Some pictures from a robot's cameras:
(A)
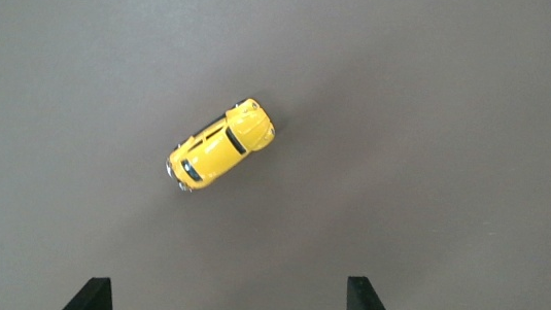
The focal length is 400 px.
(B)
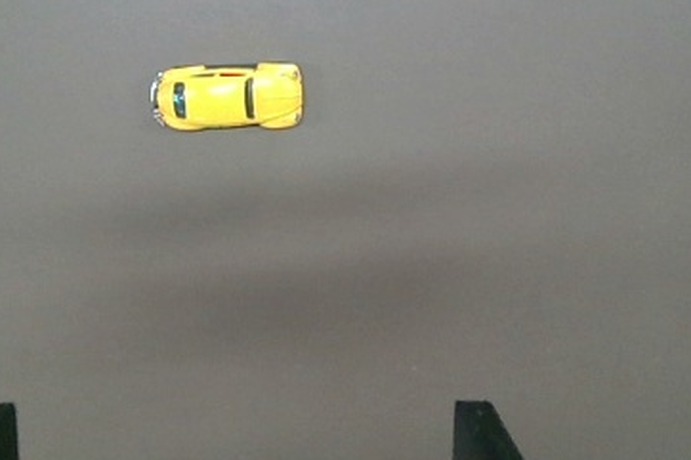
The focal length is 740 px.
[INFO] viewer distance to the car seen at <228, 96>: 0.528 meters.
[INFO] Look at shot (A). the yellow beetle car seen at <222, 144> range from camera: 0.372 meters.
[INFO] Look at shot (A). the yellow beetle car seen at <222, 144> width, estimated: 0.047 meters.
